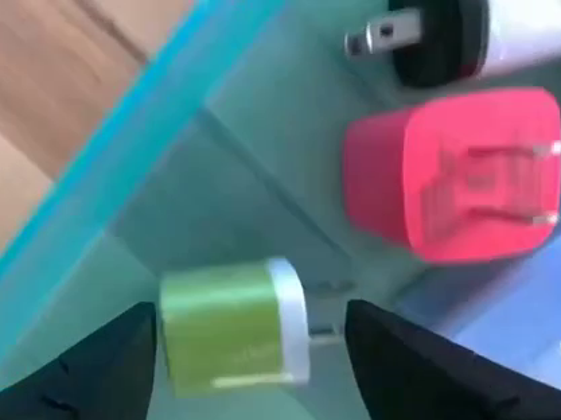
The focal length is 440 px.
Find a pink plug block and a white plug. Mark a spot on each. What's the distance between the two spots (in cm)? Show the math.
Pink plug block: pixel (458, 170), depth ~ 8.9 cm
White plug: pixel (486, 32), depth ~ 9.2 cm
Gap across the image ~ 3.1 cm
Depth gap = 9.2 - 8.9 = 0.3 cm
Total distance = sqrt(gap across the image**2 + depth gap**2) = sqrt(3.1**2 + 0.3**2) = 3.1 cm
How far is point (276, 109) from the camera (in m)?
0.122
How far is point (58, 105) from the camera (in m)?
0.121
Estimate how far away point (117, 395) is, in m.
0.074
